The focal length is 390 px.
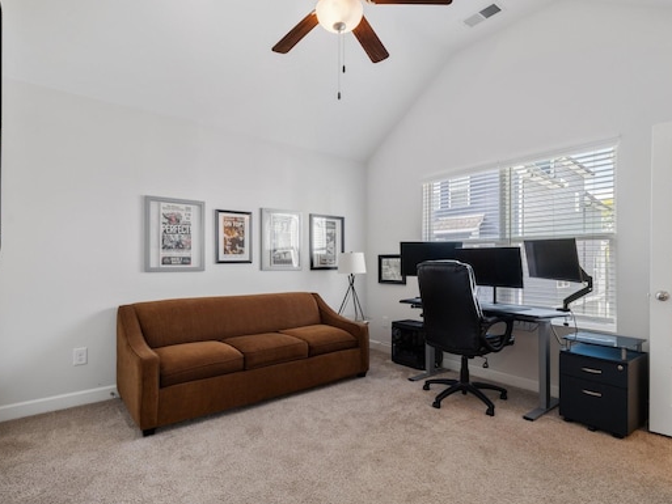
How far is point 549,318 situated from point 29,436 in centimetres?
377

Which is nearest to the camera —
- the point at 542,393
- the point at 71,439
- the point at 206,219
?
the point at 71,439

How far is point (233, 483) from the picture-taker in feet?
6.94

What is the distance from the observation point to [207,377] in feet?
9.65

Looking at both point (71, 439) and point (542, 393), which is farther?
point (542, 393)

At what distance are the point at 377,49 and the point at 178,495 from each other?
288 centimetres

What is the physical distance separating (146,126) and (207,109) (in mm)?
581

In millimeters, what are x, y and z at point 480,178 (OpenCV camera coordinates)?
(1503, -763, 4102)

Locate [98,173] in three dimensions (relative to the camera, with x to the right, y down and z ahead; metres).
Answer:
(-1.99, -0.66, 3.33)

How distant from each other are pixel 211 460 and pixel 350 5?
2.69m

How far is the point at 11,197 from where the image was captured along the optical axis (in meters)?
2.97

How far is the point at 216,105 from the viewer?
3810 millimetres

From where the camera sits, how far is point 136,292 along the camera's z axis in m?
3.51

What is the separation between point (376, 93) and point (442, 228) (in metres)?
1.67

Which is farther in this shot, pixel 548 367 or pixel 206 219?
pixel 206 219

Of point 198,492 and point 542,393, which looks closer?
point 198,492

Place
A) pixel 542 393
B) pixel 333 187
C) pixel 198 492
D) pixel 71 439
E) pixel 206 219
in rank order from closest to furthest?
1. pixel 198 492
2. pixel 71 439
3. pixel 542 393
4. pixel 206 219
5. pixel 333 187

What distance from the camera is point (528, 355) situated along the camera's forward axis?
3625 millimetres

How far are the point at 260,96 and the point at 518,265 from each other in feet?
9.52

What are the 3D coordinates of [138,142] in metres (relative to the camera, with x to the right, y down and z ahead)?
(-1.76, -0.98, 3.54)

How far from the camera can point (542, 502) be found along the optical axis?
1.94 m

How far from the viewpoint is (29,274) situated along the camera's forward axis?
303cm

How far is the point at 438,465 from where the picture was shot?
2.29m
